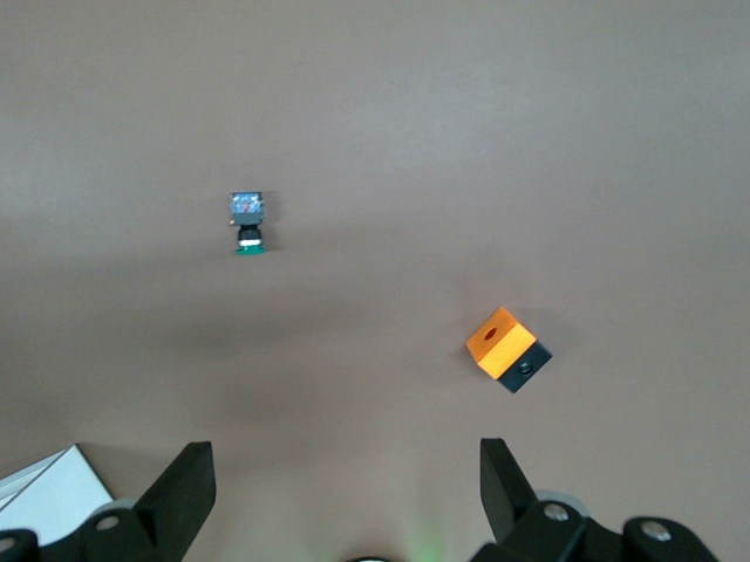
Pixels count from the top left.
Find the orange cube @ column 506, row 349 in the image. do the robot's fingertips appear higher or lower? In the image, the robot's fingertips appear lower than the orange cube @ column 506, row 349.
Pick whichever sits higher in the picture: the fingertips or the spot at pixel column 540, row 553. The fingertips are higher in the picture.
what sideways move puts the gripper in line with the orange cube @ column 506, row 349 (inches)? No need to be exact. Something like 7 in right.
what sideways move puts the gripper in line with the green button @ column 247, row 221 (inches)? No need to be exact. Something like 6 in left.
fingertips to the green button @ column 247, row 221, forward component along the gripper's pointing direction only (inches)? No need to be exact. Approximately 16 in.
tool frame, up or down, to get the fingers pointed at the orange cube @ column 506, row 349 It's down.
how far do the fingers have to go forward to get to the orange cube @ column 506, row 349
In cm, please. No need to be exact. 39 cm in the pointing direction.
